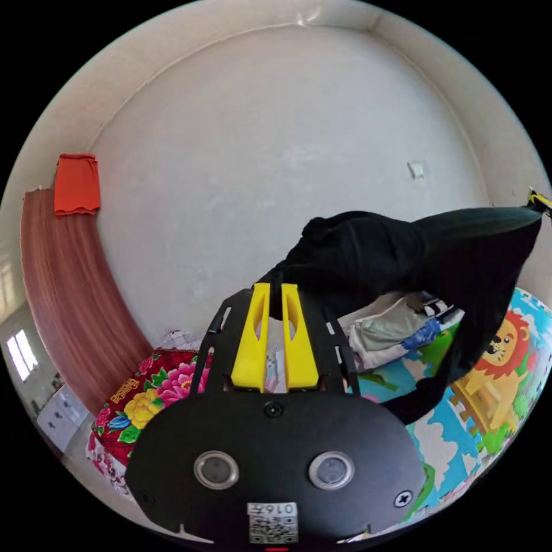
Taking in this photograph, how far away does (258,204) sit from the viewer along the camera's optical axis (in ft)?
2.256

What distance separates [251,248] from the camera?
0.755 metres

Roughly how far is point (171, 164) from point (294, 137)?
654mm

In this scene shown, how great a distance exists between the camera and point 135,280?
32.38 inches

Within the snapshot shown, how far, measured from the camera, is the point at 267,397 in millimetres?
50

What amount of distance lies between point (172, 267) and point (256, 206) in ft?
1.866

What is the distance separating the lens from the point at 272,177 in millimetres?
643

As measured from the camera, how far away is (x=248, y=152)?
1.973 ft

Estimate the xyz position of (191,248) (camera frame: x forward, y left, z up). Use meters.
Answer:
(0.761, 0.450, 0.171)

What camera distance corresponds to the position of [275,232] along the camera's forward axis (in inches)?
28.63

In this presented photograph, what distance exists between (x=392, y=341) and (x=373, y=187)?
27.58 inches

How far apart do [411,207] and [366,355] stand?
0.800 meters

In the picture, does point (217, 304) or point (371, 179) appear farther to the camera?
point (217, 304)

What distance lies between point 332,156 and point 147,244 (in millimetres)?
1097

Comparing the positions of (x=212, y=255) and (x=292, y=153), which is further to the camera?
(x=212, y=255)

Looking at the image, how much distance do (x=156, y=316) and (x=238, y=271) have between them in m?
0.699

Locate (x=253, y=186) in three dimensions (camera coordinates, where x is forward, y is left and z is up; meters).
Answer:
(0.658, 0.111, 0.435)

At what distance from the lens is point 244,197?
67.7 cm

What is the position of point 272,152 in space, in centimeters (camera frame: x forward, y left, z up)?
(59.8, 2.5, 58.9)

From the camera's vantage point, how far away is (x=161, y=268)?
0.797 meters
